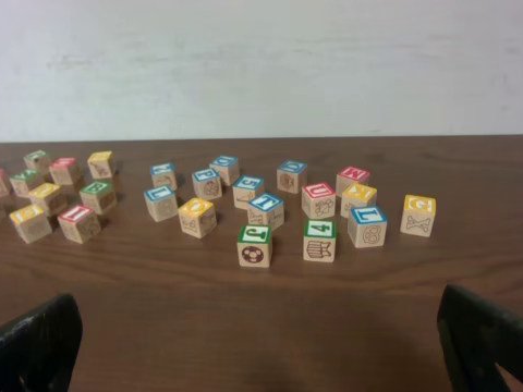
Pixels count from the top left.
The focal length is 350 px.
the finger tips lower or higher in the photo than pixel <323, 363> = higher
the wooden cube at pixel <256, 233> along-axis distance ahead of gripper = 22.8 cm
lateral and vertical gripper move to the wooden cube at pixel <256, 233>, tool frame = right by 0.3 cm, down by 10.8 cm
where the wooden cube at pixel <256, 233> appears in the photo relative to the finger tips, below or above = above
